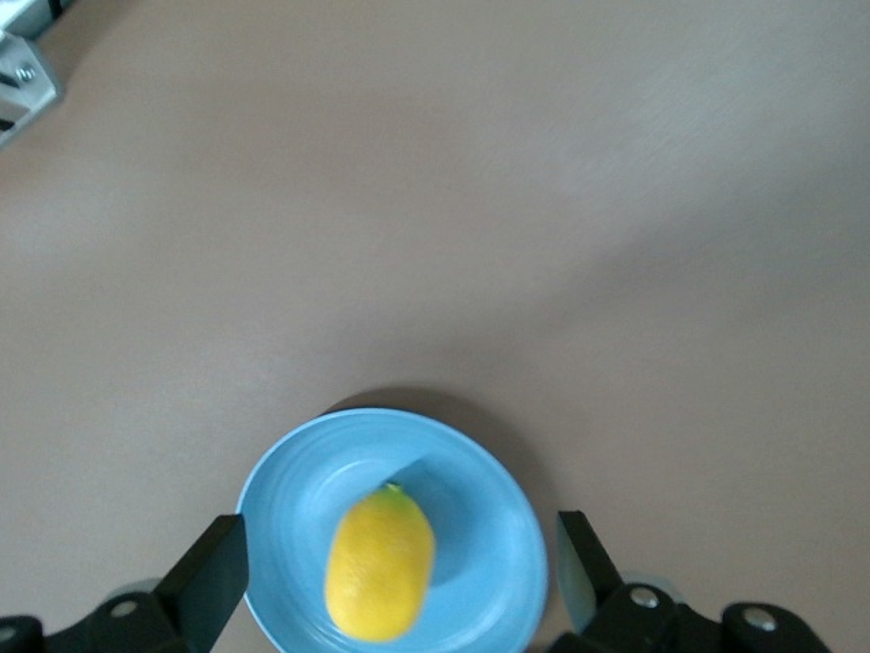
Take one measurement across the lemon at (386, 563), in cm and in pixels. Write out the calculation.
True size ~ 5.8 cm
Endpoints: (330, 552), (430, 573)
Size in pixels = sqrt((430 - 330)**2 + (573 - 552)**2) = 102 px
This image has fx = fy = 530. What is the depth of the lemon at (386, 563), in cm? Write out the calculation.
Distance = focal length * true size / size in pixels = 530 * 5.8 / 102 = 30.1 cm
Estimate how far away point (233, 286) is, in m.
0.336
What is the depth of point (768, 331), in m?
0.287
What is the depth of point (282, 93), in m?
0.313
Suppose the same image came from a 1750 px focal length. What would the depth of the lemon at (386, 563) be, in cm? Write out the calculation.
Distance = focal length * true size / size in pixels = 1750 * 5.8 / 102 = 99.5 cm
